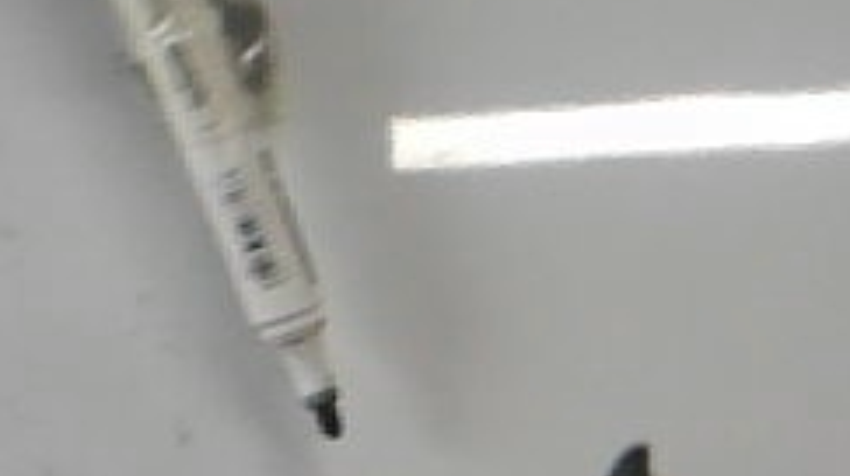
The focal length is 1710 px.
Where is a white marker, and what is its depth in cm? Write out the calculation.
Location: (201, 40)
Edge pixels: (162, 109), (271, 60)
Apparent size = √((271 − 162)² + (109 − 60)²) = 120 px
Actual size ≈ 2.4 cm
Distance from the camera = focal length × actual size / apparent size = 1710 × 2.4 / 120 = 34.2 cm
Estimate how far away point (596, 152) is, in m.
0.36
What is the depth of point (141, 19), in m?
0.32
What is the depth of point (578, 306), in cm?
36.0
